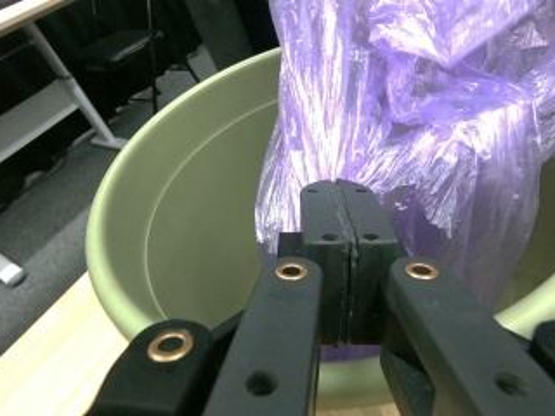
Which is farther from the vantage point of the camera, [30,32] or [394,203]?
[30,32]

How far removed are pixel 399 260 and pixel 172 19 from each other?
2.495 m

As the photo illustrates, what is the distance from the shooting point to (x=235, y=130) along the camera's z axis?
0.250m

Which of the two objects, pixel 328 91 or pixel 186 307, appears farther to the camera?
pixel 186 307

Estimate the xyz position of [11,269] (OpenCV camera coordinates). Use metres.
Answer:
(-0.991, 0.230, 1.468)

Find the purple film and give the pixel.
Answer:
[352,130]

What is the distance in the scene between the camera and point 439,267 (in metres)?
0.072

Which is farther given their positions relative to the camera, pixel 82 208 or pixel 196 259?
pixel 82 208

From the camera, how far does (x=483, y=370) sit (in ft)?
0.163

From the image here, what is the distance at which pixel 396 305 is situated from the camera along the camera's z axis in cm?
7.0

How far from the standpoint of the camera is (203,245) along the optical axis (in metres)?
0.235

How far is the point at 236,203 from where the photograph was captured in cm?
26.1

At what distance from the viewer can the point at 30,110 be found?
174.6cm

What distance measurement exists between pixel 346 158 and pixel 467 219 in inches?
1.68

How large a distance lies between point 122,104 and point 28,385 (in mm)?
2054

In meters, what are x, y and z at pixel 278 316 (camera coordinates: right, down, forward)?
(0.000, 0.018, 0.061)

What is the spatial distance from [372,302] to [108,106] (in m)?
2.300

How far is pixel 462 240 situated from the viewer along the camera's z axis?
11.0 centimetres
